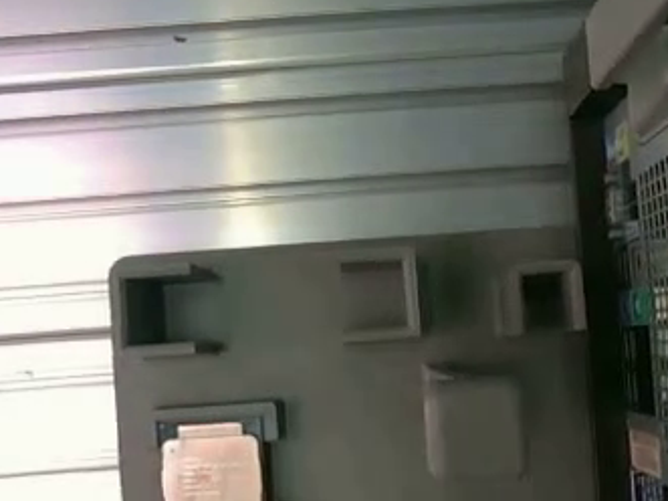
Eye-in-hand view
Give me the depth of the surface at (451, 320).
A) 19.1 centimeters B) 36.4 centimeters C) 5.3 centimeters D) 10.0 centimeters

B)

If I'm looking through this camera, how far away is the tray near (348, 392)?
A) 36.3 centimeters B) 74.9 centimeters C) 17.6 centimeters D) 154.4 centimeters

A)

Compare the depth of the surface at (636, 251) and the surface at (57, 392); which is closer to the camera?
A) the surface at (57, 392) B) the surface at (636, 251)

B)

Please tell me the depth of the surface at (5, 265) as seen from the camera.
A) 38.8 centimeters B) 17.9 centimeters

A)

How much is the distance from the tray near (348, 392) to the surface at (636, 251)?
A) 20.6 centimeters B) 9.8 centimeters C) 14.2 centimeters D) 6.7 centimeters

C)

